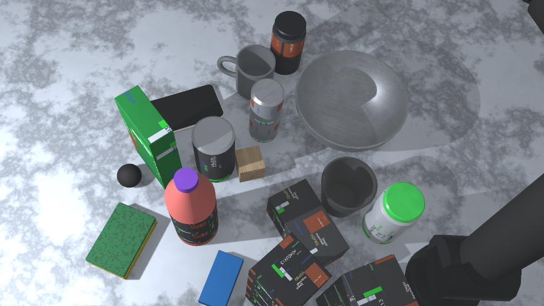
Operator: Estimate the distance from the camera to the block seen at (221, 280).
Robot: 73.3 cm
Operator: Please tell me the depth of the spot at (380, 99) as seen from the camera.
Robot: 88.6 cm
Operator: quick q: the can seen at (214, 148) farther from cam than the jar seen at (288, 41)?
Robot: no
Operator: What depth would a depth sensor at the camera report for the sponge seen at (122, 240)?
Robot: 74.3 cm
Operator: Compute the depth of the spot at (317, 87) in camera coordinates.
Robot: 89.1 cm
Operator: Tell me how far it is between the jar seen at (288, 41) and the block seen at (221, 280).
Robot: 41.3 cm
